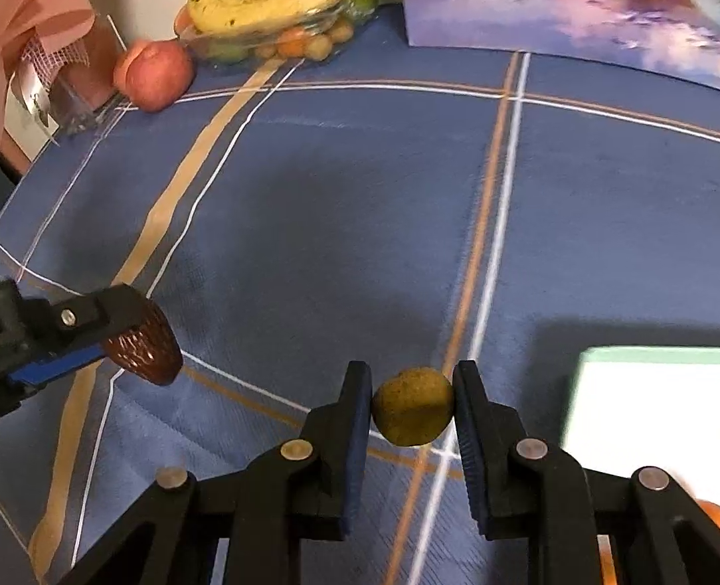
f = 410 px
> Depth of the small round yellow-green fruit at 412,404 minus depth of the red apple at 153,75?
-212 mm
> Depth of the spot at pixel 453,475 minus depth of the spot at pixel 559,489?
92 mm
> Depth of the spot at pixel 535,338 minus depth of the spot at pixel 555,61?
-79 mm
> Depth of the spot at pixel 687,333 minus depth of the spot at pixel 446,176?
-74 mm
